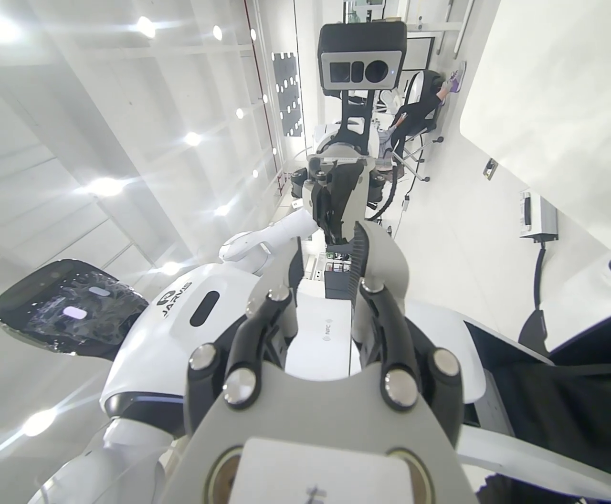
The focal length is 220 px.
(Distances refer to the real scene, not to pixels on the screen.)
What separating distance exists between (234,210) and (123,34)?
3.769 m

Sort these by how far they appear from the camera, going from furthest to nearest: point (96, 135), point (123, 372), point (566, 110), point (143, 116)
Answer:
1. point (143, 116)
2. point (96, 135)
3. point (123, 372)
4. point (566, 110)

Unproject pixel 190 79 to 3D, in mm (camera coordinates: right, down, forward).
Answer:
(-2981, -3504, 4772)

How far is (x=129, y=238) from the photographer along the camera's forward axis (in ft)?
13.212

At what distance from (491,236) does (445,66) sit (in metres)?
2.118

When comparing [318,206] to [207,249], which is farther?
[207,249]

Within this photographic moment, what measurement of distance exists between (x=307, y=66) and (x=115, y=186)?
19.251 ft

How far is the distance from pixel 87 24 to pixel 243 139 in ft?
10.749

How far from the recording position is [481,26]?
5.810ft

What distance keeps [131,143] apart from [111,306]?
16.160ft

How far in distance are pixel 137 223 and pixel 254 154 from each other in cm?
370.6

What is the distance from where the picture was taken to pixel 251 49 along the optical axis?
6396 mm

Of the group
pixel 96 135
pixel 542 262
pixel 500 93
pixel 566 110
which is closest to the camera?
pixel 566 110

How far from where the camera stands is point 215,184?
17.830 feet

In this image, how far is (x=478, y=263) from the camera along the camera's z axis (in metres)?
1.564

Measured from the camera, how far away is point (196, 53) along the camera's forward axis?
4.855 m

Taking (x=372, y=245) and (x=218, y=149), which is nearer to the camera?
(x=372, y=245)

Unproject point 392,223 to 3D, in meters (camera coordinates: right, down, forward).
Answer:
(1.481, -0.274, 4.581)

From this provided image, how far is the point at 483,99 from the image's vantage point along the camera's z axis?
47.5cm

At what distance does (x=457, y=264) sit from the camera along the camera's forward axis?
6.049 ft

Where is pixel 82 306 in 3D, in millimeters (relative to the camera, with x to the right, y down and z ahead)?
(-490, 144, 433)

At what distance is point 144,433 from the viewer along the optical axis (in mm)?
325
